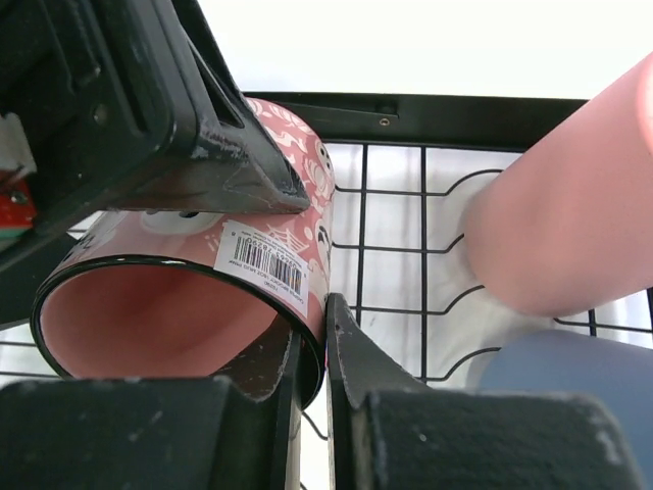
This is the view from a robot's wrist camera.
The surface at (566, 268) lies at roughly 0.159 meters from the camera.
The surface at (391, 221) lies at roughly 0.237 meters from the camera.
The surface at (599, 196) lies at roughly 0.123 meters from the camera.
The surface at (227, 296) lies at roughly 0.171 meters from the camera.
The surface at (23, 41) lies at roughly 0.059 meters from the camera.
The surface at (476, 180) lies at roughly 0.239 meters from the camera.
